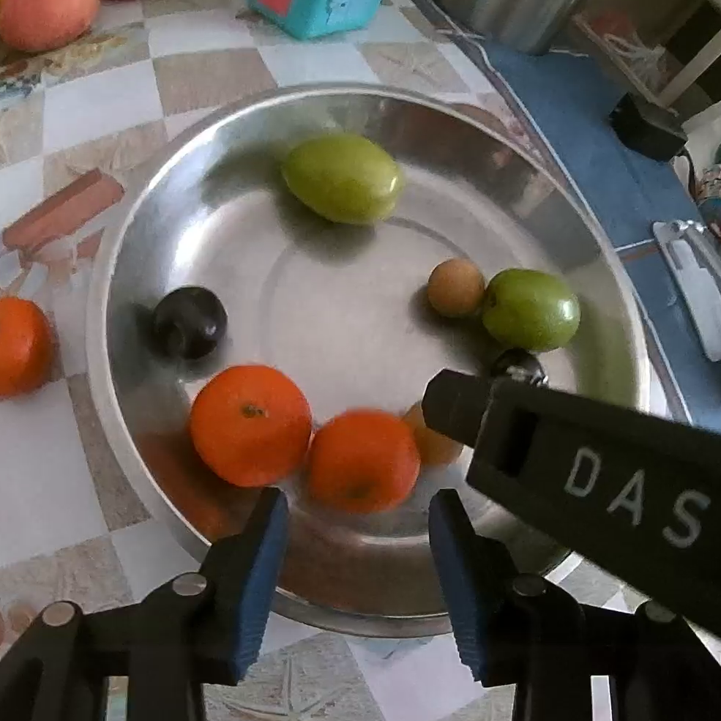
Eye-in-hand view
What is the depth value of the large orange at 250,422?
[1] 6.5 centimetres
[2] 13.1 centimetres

[2] 13.1 centimetres

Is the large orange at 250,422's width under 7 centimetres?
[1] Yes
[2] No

[1] Yes

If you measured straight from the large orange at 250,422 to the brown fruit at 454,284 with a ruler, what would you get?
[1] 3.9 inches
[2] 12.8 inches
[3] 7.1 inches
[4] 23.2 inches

[1] 3.9 inches

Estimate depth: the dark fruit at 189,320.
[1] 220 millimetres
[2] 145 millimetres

[2] 145 millimetres

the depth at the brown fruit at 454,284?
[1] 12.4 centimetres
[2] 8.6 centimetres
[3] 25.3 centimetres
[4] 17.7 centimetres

[4] 17.7 centimetres

